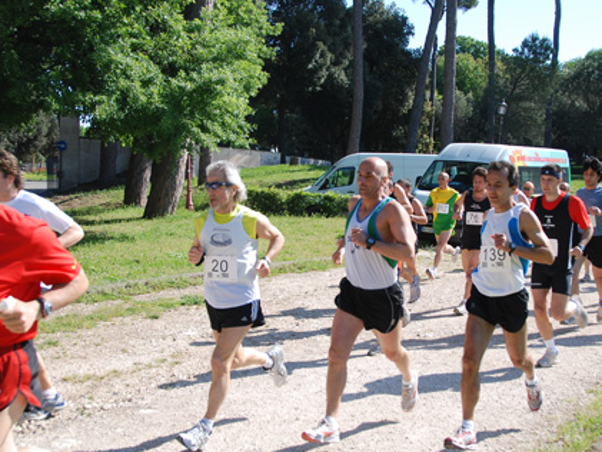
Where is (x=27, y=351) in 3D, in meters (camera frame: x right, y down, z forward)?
(-1.24, 0.57, 3.03)

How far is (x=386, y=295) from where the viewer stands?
176 inches

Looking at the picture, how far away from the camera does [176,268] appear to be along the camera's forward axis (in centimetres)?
1135

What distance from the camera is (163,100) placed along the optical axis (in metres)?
15.1

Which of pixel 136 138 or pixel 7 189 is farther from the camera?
pixel 136 138

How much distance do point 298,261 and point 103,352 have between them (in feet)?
20.4

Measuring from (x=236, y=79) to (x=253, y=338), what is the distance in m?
11.1

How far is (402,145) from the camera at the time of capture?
45.0 meters

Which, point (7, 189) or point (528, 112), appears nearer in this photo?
point (7, 189)

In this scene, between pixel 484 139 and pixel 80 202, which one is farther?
pixel 484 139

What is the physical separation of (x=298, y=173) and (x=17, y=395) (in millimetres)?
34342

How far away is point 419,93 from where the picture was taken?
102 feet

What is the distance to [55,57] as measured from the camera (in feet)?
46.7

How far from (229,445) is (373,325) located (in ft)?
4.21

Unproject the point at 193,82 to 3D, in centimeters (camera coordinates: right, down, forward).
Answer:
(-253, -341, 1551)

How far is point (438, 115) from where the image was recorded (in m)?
50.0

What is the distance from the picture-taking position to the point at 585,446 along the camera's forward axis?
430 cm

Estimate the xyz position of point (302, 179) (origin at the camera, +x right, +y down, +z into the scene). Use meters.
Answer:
(0.09, -2.45, 34.19)

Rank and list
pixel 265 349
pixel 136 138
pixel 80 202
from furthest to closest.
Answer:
1. pixel 80 202
2. pixel 136 138
3. pixel 265 349

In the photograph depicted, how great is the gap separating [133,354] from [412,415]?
123 inches

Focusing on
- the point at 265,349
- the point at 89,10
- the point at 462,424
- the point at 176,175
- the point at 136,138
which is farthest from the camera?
the point at 176,175

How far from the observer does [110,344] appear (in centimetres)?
707

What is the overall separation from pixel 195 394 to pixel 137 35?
1194 centimetres
